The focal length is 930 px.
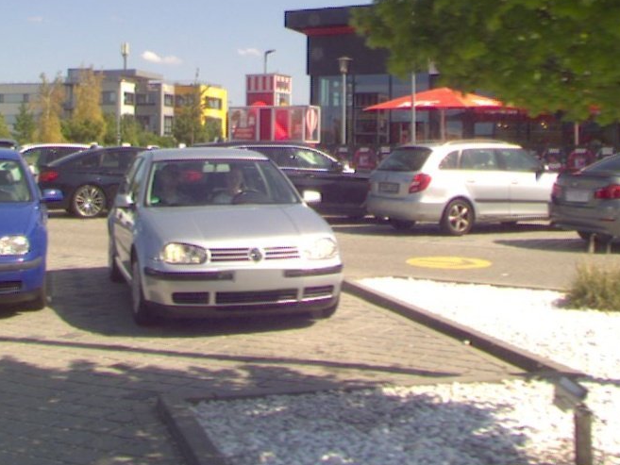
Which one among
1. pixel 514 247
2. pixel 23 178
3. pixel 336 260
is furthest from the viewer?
pixel 514 247

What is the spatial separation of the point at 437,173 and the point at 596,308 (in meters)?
6.87

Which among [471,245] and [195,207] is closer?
[195,207]

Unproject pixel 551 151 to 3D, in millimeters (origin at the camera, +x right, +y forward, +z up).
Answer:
(7126, 28076, 2365)

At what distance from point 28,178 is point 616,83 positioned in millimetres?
6935

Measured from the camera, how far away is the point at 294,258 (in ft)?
23.9

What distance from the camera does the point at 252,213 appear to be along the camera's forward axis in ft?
25.4

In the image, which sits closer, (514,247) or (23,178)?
(23,178)

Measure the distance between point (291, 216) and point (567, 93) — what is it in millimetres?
4499

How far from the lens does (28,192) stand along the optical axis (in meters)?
8.89

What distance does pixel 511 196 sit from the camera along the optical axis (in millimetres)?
15647

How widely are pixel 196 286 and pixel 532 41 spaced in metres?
3.99

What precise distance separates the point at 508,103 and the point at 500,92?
8 cm

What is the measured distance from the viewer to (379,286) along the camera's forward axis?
9.69 meters

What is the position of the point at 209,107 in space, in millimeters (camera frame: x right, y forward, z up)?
(-5628, 50992, 6742)

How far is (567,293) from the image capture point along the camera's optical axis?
912 centimetres

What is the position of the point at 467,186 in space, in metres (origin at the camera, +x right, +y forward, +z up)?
(2.52, 15.20, 0.74)

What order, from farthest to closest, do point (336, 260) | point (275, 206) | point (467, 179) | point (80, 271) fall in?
point (467, 179) > point (80, 271) > point (275, 206) > point (336, 260)

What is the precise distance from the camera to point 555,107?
3487 mm

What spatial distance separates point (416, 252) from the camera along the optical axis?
13.0 m

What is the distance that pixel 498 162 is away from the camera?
1568 cm

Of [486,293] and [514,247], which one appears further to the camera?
[514,247]

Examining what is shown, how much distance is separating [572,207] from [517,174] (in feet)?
7.67
